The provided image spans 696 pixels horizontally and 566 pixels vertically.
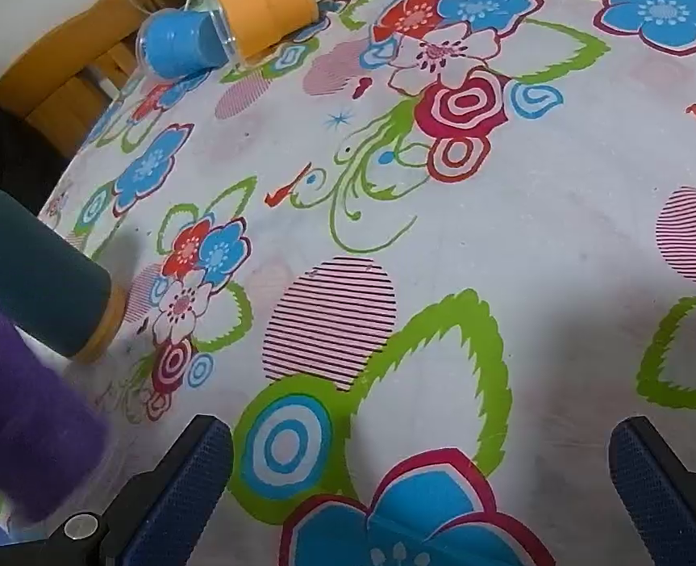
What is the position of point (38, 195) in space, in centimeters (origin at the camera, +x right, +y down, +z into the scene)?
(-68.5, -18.6, 92.2)

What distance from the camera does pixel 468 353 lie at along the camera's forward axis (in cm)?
15.4

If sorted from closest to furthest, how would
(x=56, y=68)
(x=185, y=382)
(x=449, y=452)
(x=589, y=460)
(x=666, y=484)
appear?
(x=666, y=484)
(x=589, y=460)
(x=449, y=452)
(x=185, y=382)
(x=56, y=68)

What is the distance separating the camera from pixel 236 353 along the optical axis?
20.5 cm

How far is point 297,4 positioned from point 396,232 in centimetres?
25.0

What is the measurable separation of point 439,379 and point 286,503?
6.7cm

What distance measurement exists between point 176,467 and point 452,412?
0.086 m

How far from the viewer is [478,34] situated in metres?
0.252

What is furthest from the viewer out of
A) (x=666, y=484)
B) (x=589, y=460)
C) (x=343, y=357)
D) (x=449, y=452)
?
(x=343, y=357)

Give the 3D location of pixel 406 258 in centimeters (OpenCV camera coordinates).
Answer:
(2.2, -0.9, 18.8)

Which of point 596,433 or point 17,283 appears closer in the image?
point 596,433

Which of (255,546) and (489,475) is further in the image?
(255,546)

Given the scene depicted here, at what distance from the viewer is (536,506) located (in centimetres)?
11.9

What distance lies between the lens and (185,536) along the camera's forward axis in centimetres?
8.8

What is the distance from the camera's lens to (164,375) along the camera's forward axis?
0.222m

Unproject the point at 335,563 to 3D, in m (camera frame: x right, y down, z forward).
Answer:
(-0.006, 0.087, 0.137)

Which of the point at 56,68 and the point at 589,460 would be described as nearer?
the point at 589,460

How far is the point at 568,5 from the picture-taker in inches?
9.18

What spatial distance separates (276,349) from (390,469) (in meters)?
0.072

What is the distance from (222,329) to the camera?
217 mm

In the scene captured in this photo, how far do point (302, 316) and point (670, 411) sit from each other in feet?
0.452

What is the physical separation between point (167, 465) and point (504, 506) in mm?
89

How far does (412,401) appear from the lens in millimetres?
155
